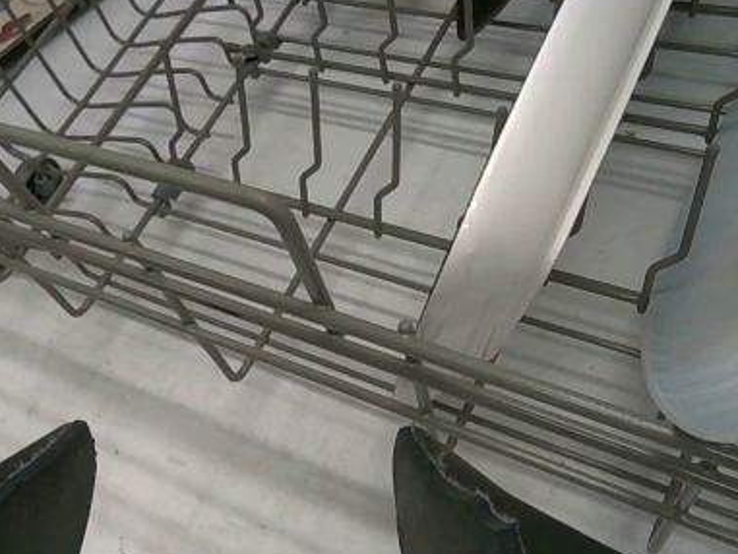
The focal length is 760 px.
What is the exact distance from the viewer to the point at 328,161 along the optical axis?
0.47 m

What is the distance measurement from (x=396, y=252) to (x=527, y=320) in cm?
8.3

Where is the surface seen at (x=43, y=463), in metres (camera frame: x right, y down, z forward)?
(-0.051, 0.029, 0.111)

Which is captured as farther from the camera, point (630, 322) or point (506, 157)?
point (630, 322)

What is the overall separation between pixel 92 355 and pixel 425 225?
20.8 cm

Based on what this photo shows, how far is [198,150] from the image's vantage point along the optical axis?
496 millimetres

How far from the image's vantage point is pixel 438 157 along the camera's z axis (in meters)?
0.46

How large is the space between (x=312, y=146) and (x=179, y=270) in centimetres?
23.7

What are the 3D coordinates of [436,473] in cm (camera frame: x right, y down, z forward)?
(1.0, 3.0, 11.7)

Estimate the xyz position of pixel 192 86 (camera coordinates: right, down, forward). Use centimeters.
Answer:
(-12.7, -13.6, 54.9)

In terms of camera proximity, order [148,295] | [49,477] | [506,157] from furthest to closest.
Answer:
[148,295]
[506,157]
[49,477]

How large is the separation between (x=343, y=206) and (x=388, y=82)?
3.71 inches

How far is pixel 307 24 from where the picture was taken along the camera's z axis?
0.53 meters

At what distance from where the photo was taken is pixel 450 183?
451 millimetres

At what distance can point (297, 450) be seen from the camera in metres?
0.38

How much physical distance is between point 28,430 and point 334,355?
0.602 ft

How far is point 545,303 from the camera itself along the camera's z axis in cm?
39.6

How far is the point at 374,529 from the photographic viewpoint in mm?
350

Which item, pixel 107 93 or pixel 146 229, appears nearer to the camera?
pixel 146 229

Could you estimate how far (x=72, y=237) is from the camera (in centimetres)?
27.6

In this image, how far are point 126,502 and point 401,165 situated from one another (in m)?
0.25

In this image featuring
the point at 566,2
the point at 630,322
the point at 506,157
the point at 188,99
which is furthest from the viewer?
the point at 188,99
